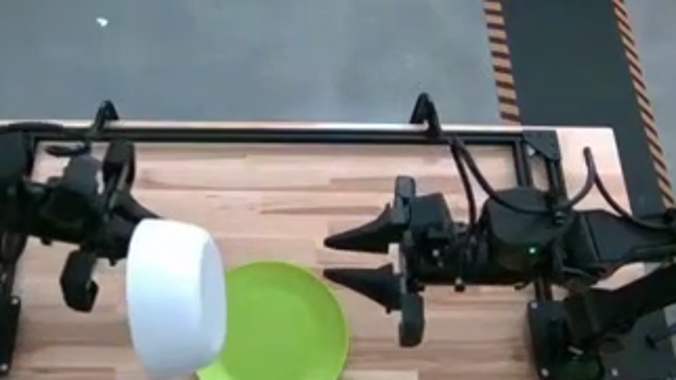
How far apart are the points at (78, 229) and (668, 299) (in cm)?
70.0
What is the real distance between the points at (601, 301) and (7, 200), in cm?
75.2
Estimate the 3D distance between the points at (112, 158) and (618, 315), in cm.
67.1
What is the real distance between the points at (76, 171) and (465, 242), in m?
0.385
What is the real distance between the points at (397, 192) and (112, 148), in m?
0.308
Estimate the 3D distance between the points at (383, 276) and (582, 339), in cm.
40.5
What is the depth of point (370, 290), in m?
0.691
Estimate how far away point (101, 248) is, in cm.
68.0
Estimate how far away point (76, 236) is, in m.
0.681
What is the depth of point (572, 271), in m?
0.634
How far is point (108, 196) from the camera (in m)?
0.714
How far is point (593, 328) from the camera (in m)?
0.888
